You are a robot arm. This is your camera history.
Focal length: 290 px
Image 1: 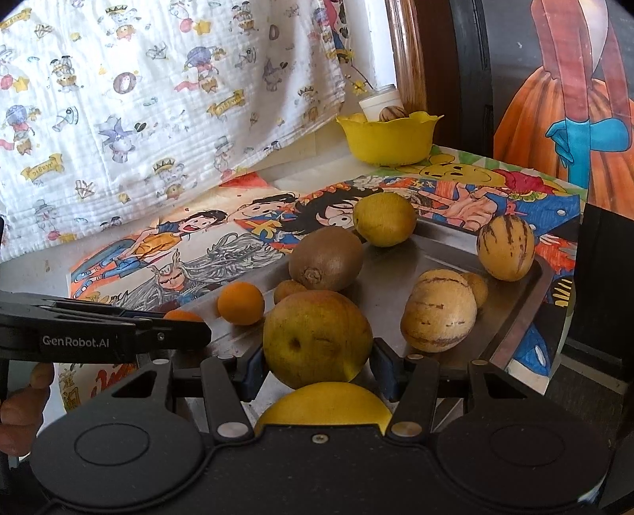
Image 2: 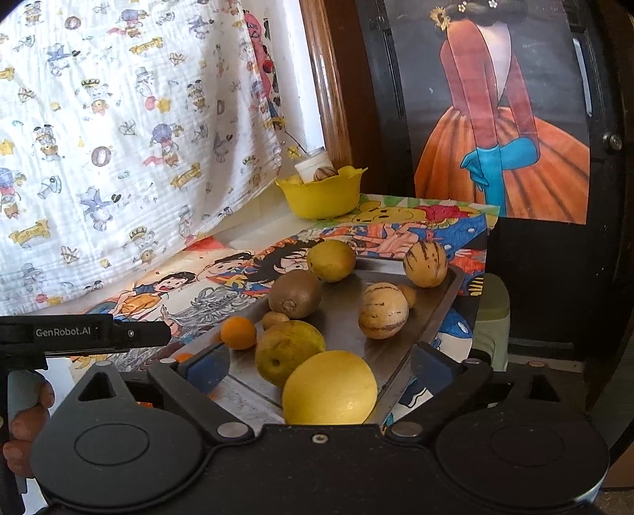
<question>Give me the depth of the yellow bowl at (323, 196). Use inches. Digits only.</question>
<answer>24.0</answer>
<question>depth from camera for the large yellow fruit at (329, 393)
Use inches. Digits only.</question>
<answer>6.1</answer>
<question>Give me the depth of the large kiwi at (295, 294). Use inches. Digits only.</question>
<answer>11.5</answer>
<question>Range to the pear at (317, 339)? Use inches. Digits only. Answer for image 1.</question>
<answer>4.2</answer>
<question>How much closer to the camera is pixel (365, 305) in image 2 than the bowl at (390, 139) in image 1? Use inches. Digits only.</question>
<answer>9.0</answer>
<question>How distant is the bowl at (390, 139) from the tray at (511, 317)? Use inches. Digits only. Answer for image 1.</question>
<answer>15.9</answer>
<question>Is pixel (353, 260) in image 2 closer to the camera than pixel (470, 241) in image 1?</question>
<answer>No</answer>
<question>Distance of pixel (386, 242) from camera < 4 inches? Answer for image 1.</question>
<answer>No</answer>
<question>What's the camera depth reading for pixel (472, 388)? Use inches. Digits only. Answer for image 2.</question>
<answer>2.7</answer>
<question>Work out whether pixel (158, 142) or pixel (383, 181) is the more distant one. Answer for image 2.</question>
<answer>pixel (383, 181)</answer>
